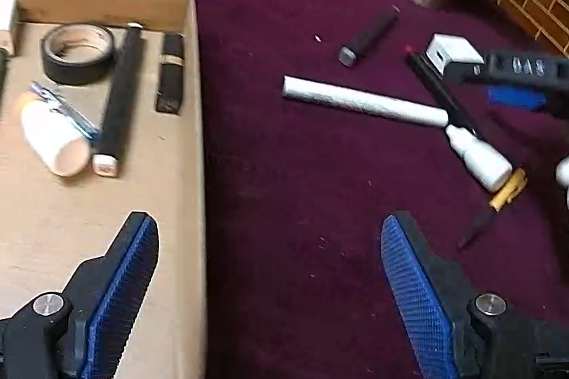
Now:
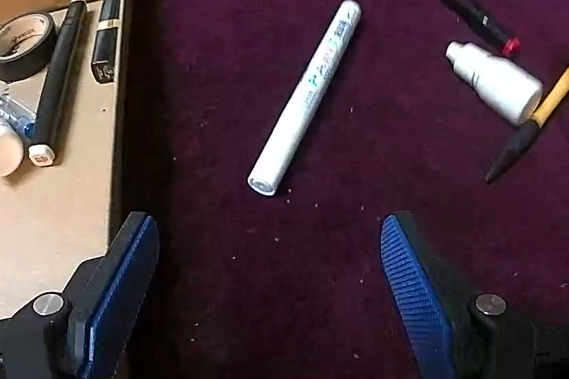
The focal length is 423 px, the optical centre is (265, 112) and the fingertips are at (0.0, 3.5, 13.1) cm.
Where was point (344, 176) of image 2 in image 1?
[361, 232]
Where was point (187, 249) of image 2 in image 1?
[237, 276]
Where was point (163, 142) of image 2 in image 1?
[214, 180]
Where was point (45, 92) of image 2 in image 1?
[109, 106]
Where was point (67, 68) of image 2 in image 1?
[130, 90]
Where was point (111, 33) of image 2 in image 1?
[175, 69]
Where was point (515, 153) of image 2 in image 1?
[484, 226]
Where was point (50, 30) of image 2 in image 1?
[111, 47]
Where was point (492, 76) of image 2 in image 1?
[477, 153]
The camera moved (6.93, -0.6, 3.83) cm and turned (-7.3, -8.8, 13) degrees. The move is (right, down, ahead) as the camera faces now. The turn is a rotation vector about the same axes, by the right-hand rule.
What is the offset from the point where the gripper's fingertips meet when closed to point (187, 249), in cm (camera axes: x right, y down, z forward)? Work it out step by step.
Match in image 1: (237, 276)
Lens distortion: small
Corrected for the turn = (237, 276) rotated by (7.3, 8.8, -13) degrees = (332, 213)
Disparity in x = 332 − 187 = 145 px
Pixels from centre = 332 − 265 = 67 px
Depth = (focal length × move right − pixels from centre × move ahead) ÷ disparity = (423 × 6.93 − 67 × 3.83) ÷ 145 = (2931.39 − 256.61) ÷ 145 = 2674.78 ÷ 145 = 18.4 cm
Right of the camera ≈ -3.6 cm
Down from the camera ≈ 6.2 cm
Offset = (right, down, depth) − fingertips = (-3.6, 6.2, 18.4) − (0.0, 3.5, 13.1) = (-3.6, 2.7, 5.3) cm
Between the fingers? no
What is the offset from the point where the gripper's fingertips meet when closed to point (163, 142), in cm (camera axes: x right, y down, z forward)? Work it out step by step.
Match in image 1: (214, 180)
Lens distortion: small
Corrected for the turn = (214, 180) rotated by (7.3, 8.8, -13) degrees = (289, 128)
Disparity in x = 289 − 163 = 126 px
Pixels from centre = 289 − 265 = 24 px
Depth = (focal length × move right − pixels from centre × move ahead) ÷ disparity = (423 × 6.93 − 24 × 3.83) ÷ 126 = (2931.39 − 91.92) ÷ 126 = 2839.47 ÷ 126 = 22.5 cm
Right of the camera ≈ -5.6 cm
Down from the camera ≈ 1.6 cm
Offset = (right, down, depth) − fingertips = (-5.6, 1.6, 22.5) − (0.0, 3.5, 13.1) = (-5.6, -1.9, 9.4) cm
Between the fingers? no
